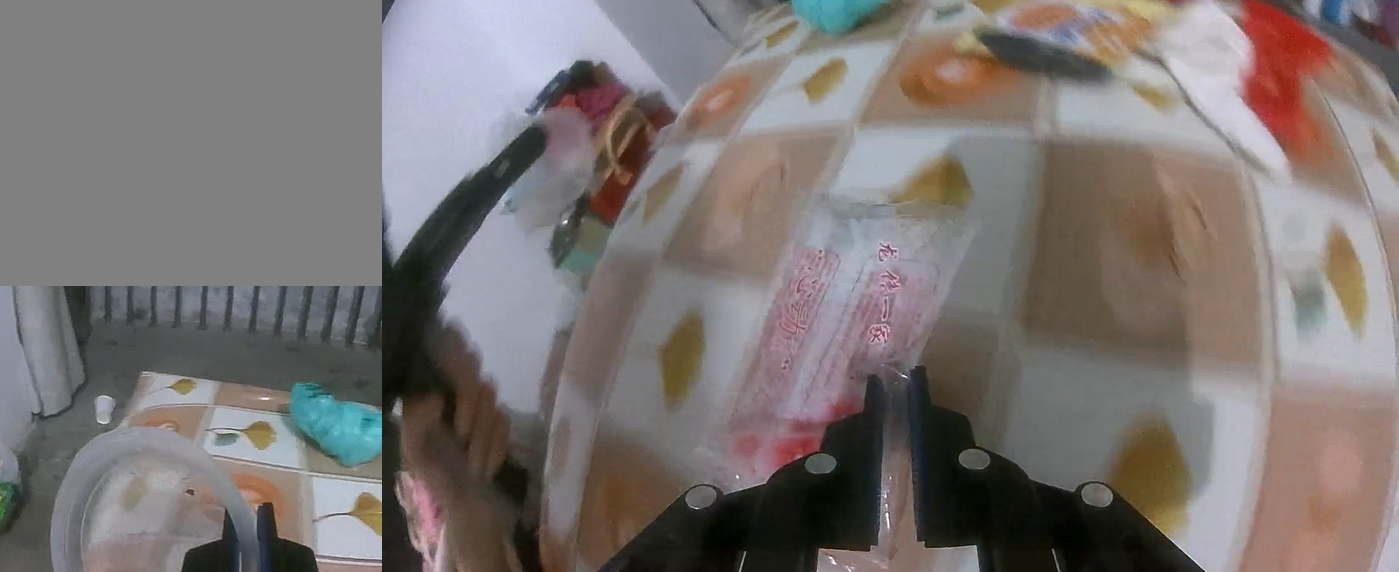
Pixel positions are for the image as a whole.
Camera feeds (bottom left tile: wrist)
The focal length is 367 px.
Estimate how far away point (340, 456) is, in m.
0.33
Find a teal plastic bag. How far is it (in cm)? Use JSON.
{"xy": [341, 428], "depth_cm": 32.6}
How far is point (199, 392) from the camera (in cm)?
43.5
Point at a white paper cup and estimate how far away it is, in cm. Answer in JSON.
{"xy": [104, 409], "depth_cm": 111.0}
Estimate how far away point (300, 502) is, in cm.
28.6
